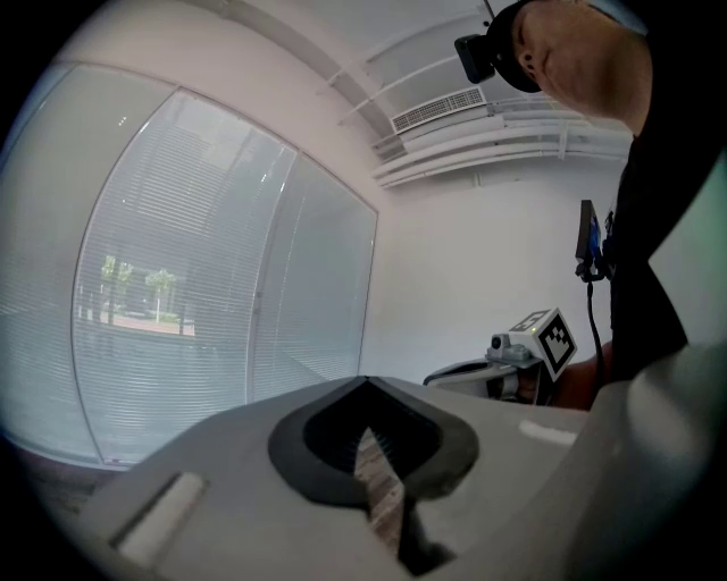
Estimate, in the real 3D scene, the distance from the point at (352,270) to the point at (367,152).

170.0cm.

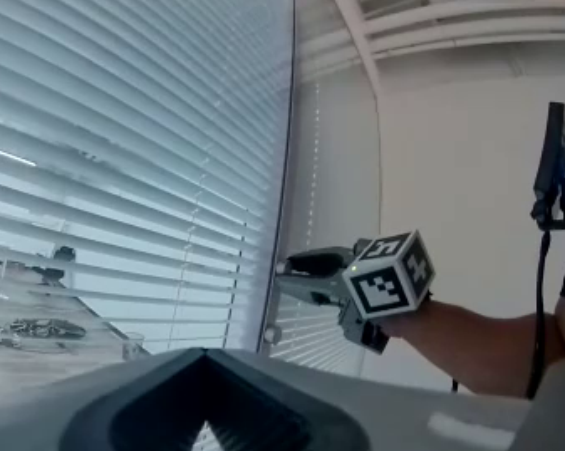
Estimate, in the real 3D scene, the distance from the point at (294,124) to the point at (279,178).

14.7cm.

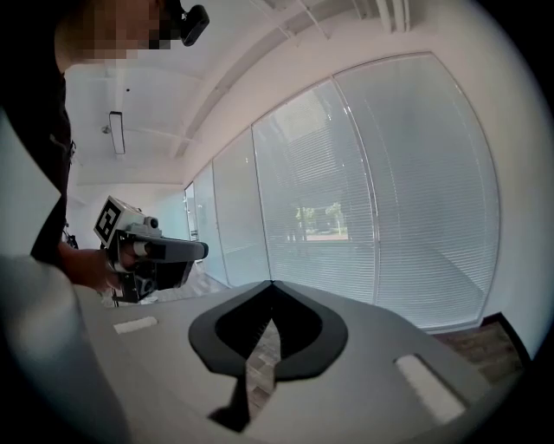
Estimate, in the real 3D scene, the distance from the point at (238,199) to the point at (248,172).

39.0cm.

